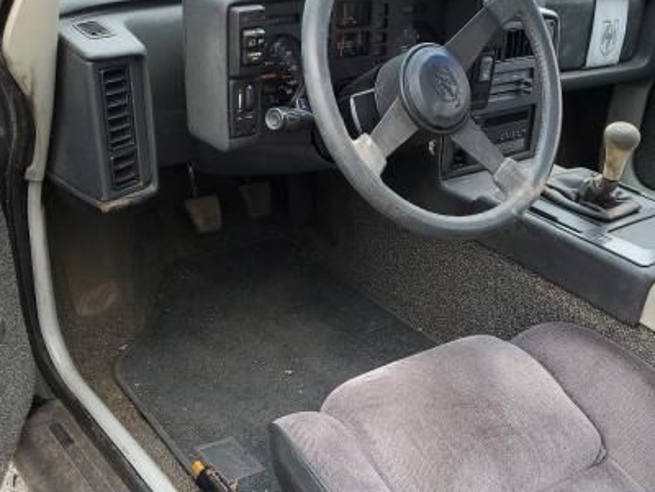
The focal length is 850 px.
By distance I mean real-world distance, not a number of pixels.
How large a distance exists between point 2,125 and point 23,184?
0.45ft

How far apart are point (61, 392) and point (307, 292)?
769mm

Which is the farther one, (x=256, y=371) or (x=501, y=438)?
(x=256, y=371)

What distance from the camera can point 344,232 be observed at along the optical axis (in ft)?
7.34

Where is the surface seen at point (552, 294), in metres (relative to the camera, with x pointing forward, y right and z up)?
(1.59, 0.42, -0.09)

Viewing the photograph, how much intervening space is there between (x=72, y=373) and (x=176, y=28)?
26.3 inches

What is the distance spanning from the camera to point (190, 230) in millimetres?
2277

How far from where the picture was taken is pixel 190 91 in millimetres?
1568

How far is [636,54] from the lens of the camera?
2.37 meters

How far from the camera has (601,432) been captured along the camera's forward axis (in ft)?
4.19

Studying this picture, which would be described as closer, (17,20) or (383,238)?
(17,20)

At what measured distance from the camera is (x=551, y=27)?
177 cm

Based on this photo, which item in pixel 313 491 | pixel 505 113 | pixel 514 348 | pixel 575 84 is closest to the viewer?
pixel 313 491

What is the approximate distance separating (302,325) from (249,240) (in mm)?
376

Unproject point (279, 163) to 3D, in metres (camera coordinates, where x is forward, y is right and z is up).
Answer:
(1.86, -0.10, 0.18)

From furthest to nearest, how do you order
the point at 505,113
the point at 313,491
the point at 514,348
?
the point at 505,113 → the point at 514,348 → the point at 313,491

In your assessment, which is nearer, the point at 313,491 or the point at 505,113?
the point at 313,491

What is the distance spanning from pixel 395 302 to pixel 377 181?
93 cm

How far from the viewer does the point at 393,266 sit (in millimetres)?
2096

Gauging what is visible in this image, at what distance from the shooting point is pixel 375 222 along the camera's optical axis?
212cm

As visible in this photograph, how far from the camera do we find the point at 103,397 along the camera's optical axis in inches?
70.9

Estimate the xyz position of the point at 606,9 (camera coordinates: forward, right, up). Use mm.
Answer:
(2186, 727, 616)

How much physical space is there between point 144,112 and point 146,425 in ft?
2.18
